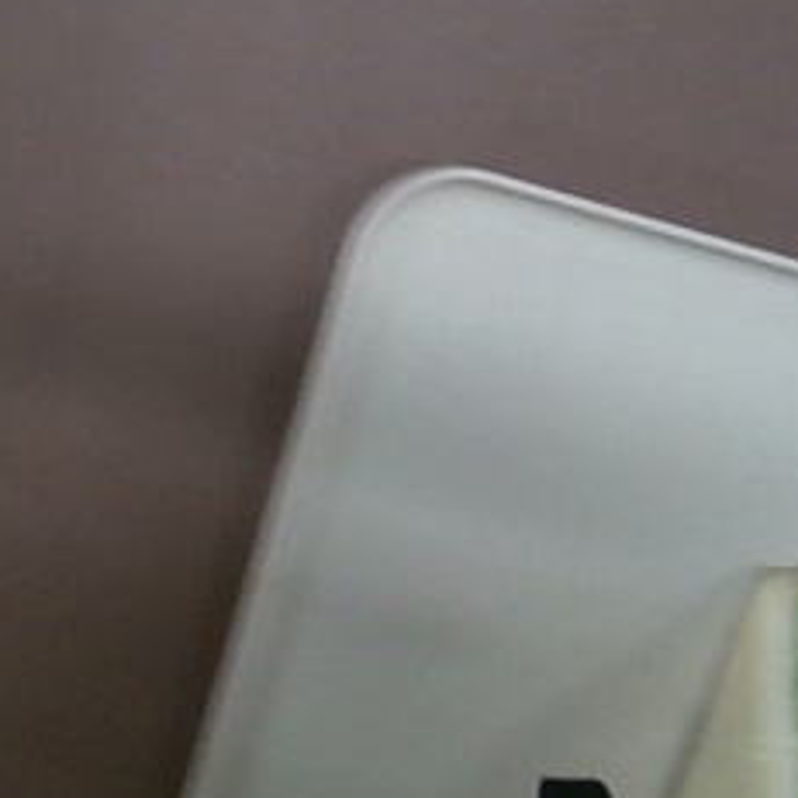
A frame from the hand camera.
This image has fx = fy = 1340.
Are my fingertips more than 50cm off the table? no
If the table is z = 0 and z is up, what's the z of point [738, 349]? 0.0cm
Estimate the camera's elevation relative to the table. 41.8cm
